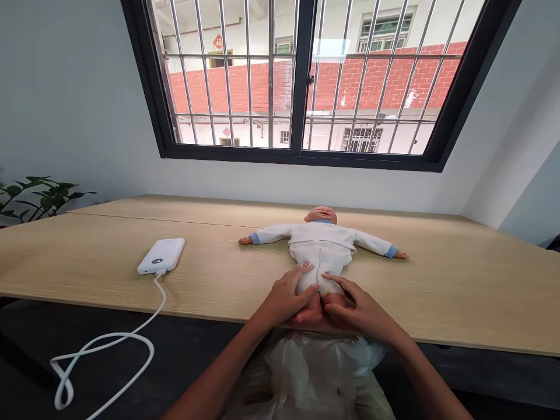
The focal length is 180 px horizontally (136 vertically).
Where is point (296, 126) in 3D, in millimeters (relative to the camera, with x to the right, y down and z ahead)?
(81, -525, 864)

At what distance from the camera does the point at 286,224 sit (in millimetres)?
589

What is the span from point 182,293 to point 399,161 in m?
1.168

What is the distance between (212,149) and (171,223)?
0.504 m

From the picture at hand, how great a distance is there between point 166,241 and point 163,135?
0.797m

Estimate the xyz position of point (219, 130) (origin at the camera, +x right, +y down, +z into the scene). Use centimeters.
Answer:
(-174.4, -307.0, 549.2)

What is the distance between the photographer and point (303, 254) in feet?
1.431

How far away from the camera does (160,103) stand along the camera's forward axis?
0.913 meters

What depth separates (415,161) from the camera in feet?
2.916

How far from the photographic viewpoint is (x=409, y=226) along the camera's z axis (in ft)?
2.776

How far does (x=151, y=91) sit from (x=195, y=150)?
364mm

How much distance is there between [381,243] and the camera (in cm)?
50.7

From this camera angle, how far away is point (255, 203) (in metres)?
1.271

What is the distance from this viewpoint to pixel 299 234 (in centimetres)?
53.2

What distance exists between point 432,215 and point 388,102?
383.6 centimetres

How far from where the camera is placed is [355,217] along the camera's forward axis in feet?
3.340

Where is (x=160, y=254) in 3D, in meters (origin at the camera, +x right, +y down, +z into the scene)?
(-0.289, 0.145, 0.478)
